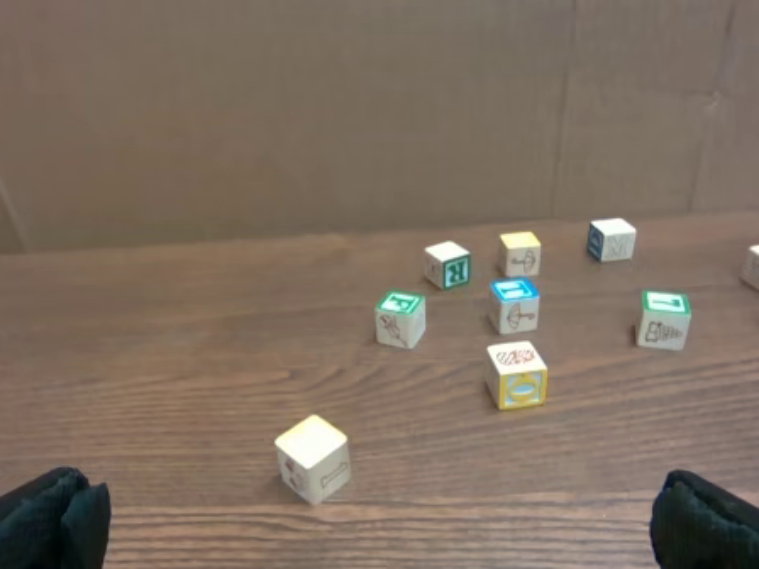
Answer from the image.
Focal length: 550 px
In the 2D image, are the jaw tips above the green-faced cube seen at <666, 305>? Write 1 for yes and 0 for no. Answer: 0
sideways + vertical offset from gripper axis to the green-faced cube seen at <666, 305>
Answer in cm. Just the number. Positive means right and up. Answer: [21.5, -9.6]
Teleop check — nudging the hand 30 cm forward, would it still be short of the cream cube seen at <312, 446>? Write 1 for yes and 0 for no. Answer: 0
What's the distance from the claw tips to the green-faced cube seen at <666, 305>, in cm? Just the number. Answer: 36.3
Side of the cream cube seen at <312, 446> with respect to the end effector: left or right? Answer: left
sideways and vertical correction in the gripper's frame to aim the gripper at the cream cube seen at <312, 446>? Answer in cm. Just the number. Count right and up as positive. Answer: [-2.6, -12.6]
